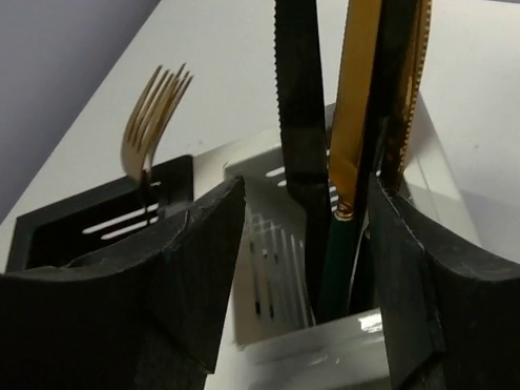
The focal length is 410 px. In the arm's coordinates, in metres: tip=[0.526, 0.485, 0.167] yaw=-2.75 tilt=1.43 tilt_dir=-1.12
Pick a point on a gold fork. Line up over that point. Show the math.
Gold fork: pixel (160, 98)
Spot straight below the gripper: (334, 216)
Offset right in the image ~ -0.056 m
Offset up in the image ~ 0.039 m
Image right, in the arm's axes = (cos(yaw), sin(yaw)) = (cos(-2.75), sin(-2.75)) = (-0.924, -0.382)
Image up, in the arm's axes = (-sin(yaw), cos(yaw)) = (0.382, -0.924)
Move = offset right * image right + offset up * image up = -0.056 * (-0.924, -0.382) + 0.039 * (0.382, -0.924) = (0.067, -0.015) m
Goal = tip + move = (0.526, 0.485) + (0.067, -0.015) = (0.593, 0.470) m
Distance to move = sqrt(0.067**2 + (-0.015)**2) = 0.069 m
Lined up already (within 0.02 m)? 0.069 >= 0.02, so no
